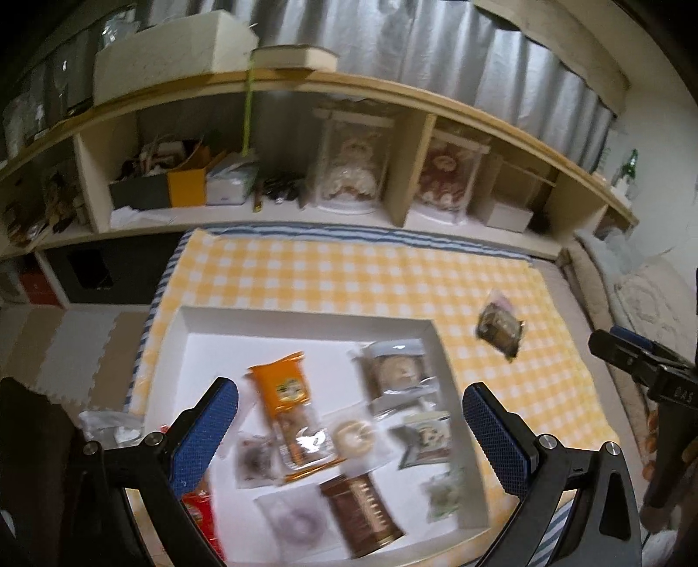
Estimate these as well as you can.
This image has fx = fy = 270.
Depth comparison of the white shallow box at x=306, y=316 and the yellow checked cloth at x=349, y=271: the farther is the yellow checked cloth.
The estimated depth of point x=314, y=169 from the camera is 53 cm.
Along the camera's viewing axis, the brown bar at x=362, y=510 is 21 cm out.
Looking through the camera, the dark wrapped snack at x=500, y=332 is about 40 cm away.
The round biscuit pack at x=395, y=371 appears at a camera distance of 31 cm.
